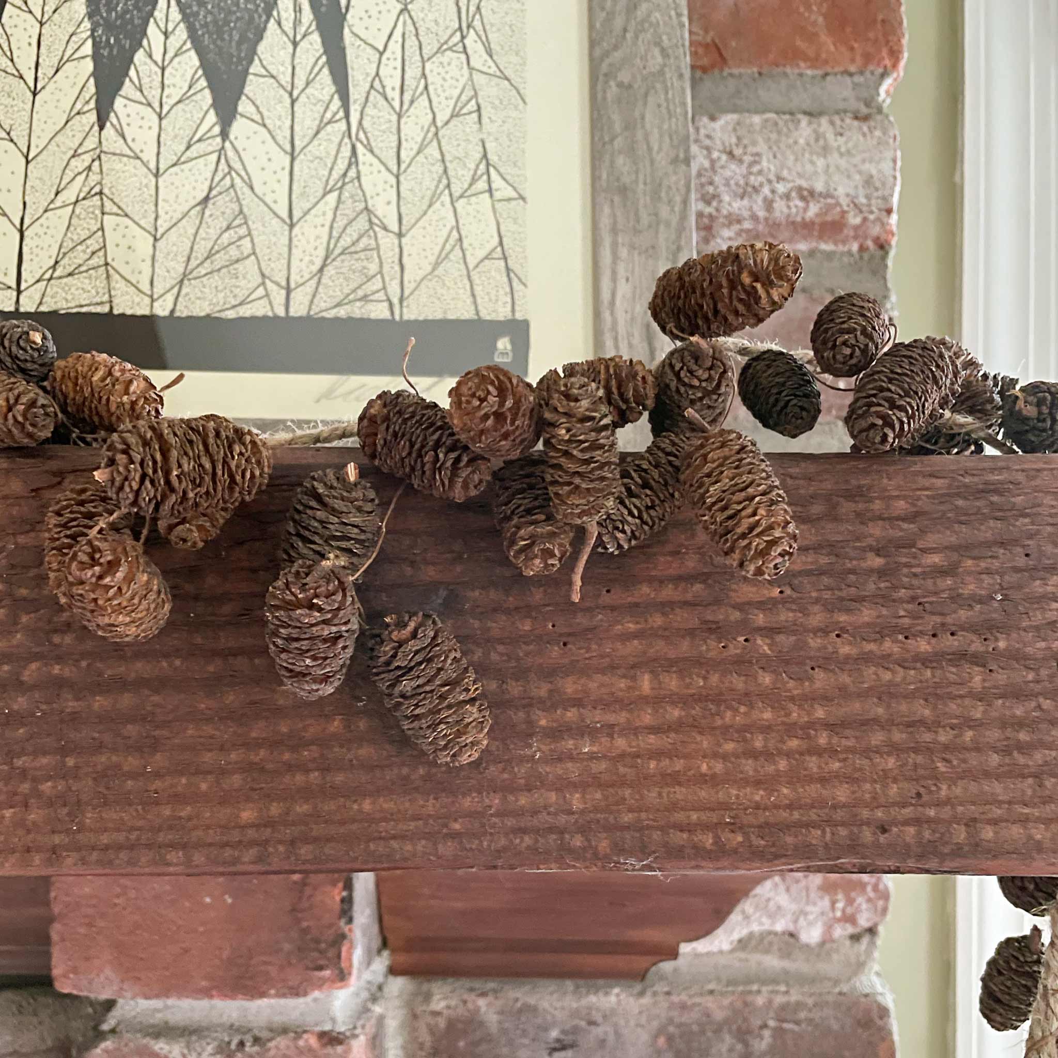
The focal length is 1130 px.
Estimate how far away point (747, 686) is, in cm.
29.5
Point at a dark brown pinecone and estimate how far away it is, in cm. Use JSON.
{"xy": [184, 466], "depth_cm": 26.1}
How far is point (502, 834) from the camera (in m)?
0.294
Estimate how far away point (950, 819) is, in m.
0.291
